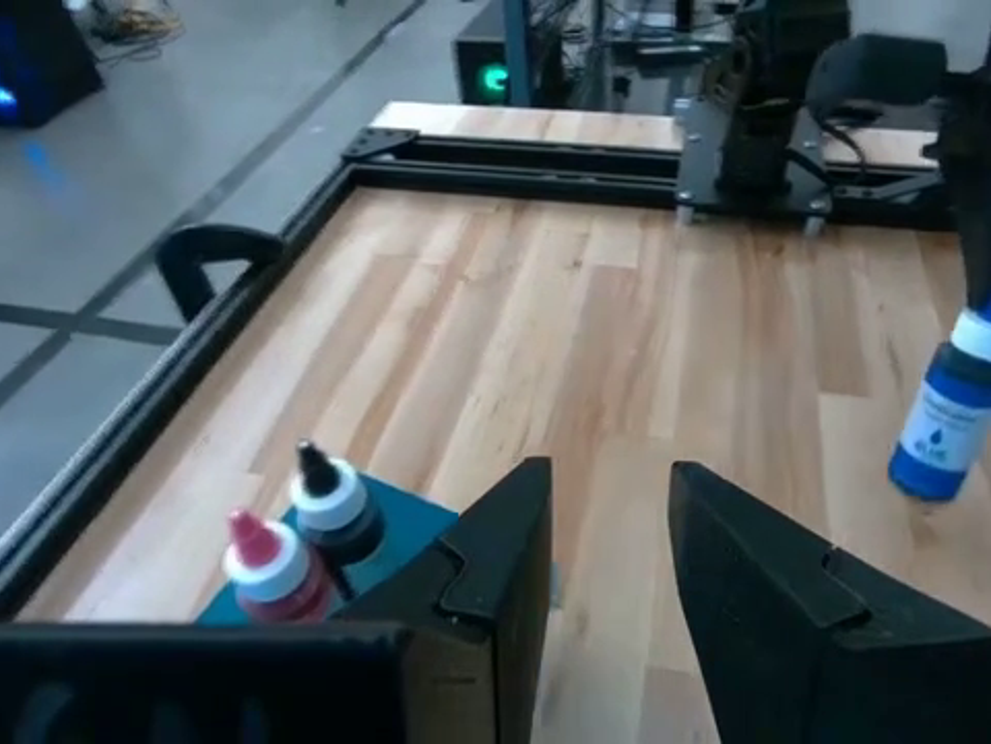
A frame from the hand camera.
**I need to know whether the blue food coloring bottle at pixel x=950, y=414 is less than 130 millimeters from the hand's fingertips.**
No

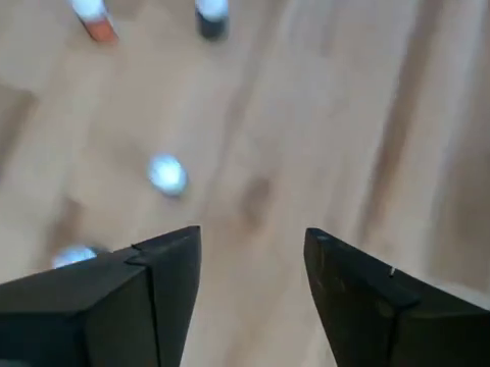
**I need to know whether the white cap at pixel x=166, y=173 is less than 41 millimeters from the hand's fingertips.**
No

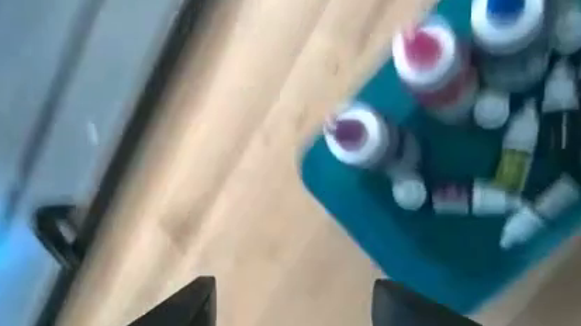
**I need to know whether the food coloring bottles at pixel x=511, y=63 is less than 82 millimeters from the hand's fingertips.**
No

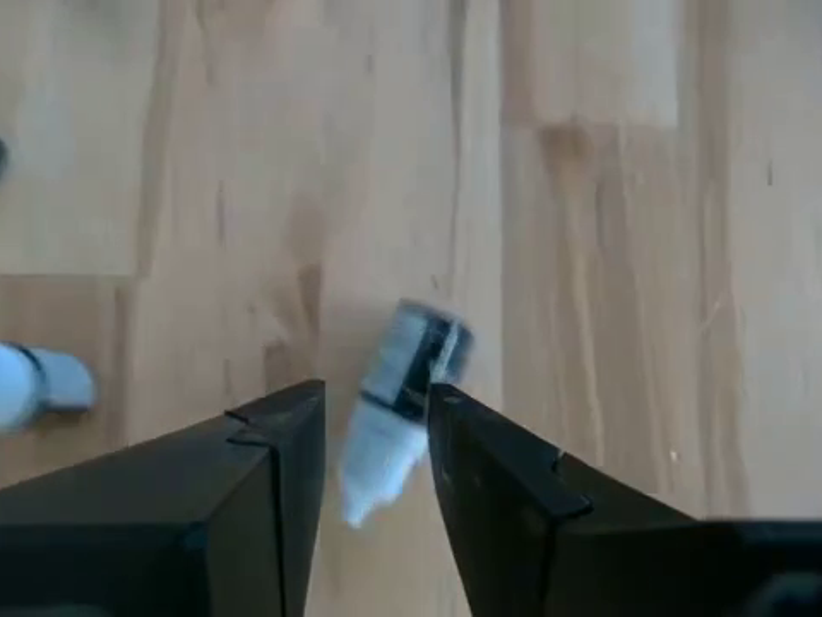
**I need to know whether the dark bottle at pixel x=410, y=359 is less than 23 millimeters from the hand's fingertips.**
Yes

